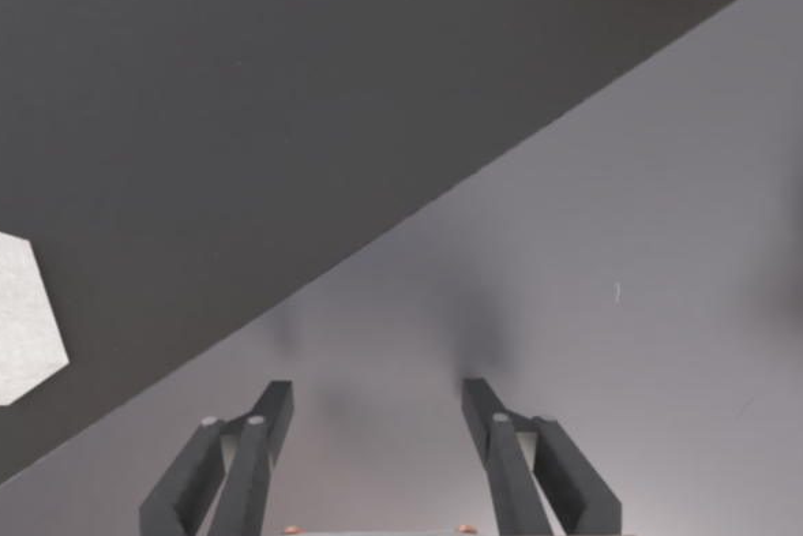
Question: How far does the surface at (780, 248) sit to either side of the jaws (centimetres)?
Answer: right by 15.1 cm

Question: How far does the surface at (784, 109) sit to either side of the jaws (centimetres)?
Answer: right by 16.0 cm

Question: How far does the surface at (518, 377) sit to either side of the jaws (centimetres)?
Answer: right by 5.8 cm

